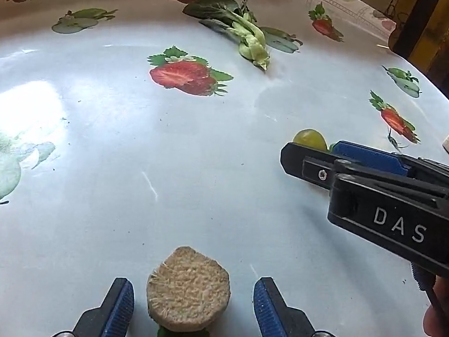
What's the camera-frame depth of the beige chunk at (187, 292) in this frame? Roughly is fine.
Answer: Along the camera's viewing axis, the beige chunk at (187, 292) is 0.10 m out.
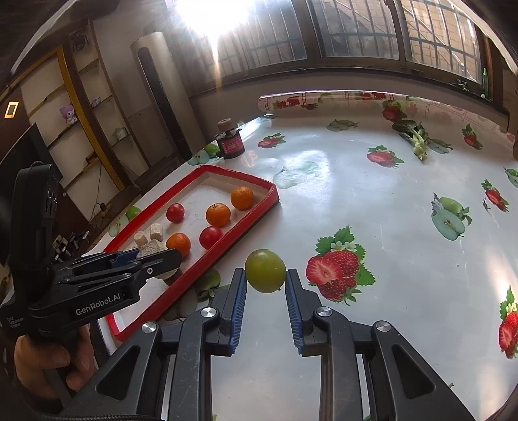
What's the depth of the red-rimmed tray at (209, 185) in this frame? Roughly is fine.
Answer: Along the camera's viewing axis, the red-rimmed tray at (209, 185) is 0.38 m out.
